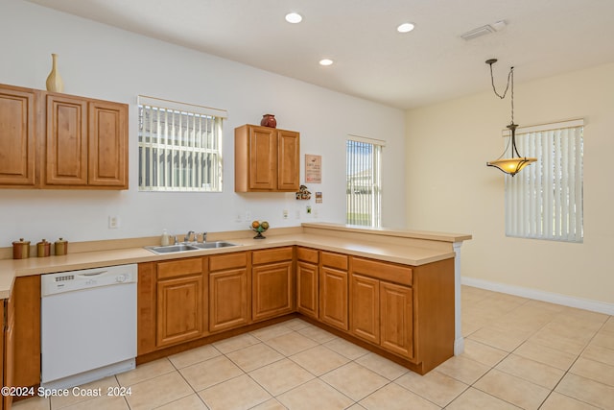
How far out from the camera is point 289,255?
3.66 metres

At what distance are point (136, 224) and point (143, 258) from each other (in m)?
0.66

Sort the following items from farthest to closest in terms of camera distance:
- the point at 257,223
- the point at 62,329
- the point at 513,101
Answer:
the point at 513,101 → the point at 257,223 → the point at 62,329

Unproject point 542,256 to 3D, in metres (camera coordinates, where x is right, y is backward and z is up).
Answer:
(3.14, -4.45, -0.69)

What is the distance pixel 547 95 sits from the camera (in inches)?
172

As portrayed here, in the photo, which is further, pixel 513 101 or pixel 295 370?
pixel 513 101

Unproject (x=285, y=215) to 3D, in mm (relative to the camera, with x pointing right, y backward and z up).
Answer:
(-283, -4375, -138)

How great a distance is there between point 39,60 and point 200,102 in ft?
4.45

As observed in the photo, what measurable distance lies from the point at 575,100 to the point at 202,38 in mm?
4472

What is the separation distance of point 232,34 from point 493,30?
8.04 feet

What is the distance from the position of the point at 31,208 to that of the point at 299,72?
3124mm

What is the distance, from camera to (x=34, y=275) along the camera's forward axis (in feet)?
7.36

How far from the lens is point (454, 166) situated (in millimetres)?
5410

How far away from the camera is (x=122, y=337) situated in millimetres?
2584

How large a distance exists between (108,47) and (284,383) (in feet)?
10.7

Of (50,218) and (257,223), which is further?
(257,223)

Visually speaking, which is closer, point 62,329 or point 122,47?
point 62,329

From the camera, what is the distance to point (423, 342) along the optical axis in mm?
2578

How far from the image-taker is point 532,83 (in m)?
4.50

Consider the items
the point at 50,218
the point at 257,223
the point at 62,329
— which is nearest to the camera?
the point at 62,329

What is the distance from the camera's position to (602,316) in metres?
3.86

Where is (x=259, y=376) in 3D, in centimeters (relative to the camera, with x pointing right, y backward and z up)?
(-36, -256, -132)

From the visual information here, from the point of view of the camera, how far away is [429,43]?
3.39 metres
